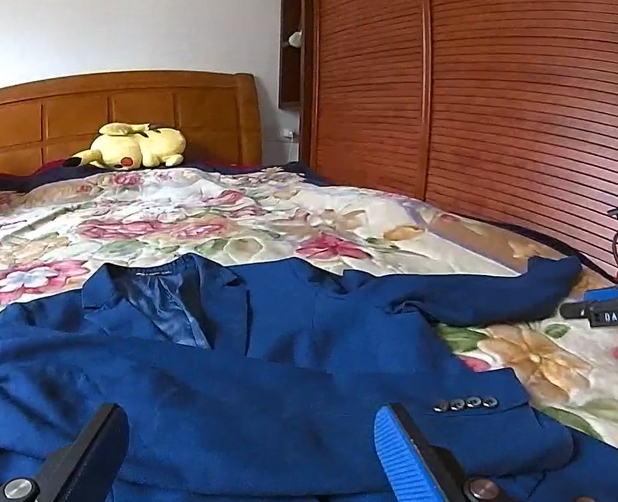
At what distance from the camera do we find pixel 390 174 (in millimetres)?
1307

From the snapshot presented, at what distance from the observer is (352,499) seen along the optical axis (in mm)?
194

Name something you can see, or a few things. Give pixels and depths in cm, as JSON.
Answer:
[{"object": "navy blue blazer", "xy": [247, 456], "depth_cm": 20.9}, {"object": "yellow plush toy", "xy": [132, 146], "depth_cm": 142.3}, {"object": "slatted wooden wardrobe", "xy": [485, 59], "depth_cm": 90.2}, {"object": "wooden headboard", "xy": [106, 116], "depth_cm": 152.5}]

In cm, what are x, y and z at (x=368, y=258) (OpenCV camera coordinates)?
(10.2, 1.1, 67.0)

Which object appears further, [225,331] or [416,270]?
[416,270]

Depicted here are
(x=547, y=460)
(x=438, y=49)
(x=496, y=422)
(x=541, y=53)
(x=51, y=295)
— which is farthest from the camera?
(x=438, y=49)

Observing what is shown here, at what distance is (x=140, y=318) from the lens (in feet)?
1.281

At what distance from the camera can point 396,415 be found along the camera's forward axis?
0.105 meters

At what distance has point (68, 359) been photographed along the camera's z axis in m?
0.276

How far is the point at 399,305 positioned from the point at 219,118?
1630mm

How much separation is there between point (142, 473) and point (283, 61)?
6.918ft

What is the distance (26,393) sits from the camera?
0.731ft

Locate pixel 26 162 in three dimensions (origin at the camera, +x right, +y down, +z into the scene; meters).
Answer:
(-1.178, -0.434, 1.353)

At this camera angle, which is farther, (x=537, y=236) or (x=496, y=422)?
(x=537, y=236)

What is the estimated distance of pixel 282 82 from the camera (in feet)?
6.535

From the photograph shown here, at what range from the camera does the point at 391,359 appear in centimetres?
35.2

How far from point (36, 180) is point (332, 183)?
1.142 meters

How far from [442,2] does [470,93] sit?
0.314 meters
